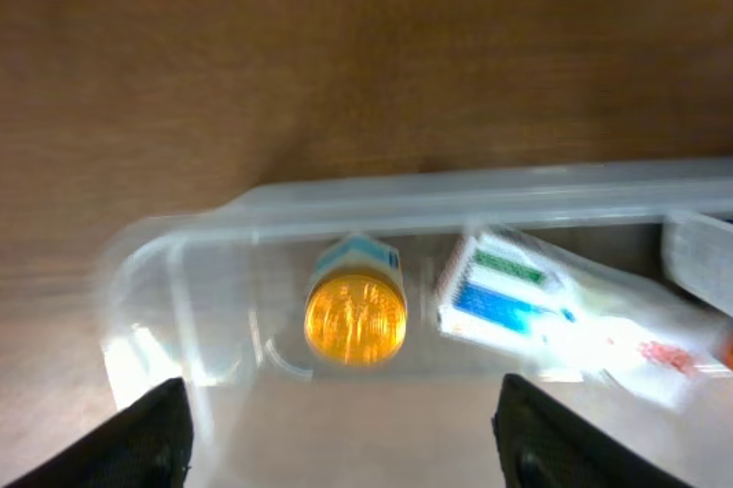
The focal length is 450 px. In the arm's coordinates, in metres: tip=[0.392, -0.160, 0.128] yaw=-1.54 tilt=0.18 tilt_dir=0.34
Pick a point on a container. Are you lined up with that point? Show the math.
Container: at (308, 421)
Going straight down, the gripper lands at: (357, 278)
Offset right in the picture ~ -0.030 m
Offset up in the picture ~ -0.114 m
Picture right, in the arm's axes = (cos(yaw), sin(yaw)) = (cos(-1.54), sin(-1.54)) = (0.031, -1.000)
Picture up, in the arm's axes = (-sin(yaw), cos(yaw)) = (1.000, 0.031)
Move = offset right * picture right + offset up * picture up = -0.030 * (0.031, -1.000) + (-0.114) * (1.000, 0.031) = (-0.115, 0.026) m
New position = tip + move = (0.392, -0.160) + (-0.115, 0.026) = (0.277, -0.134) m
Length of the move = sqrt((-0.115)**2 + 0.026**2) = 0.118 m
Lined up (within 0.02 m)? 0.118 >= 0.02, so no
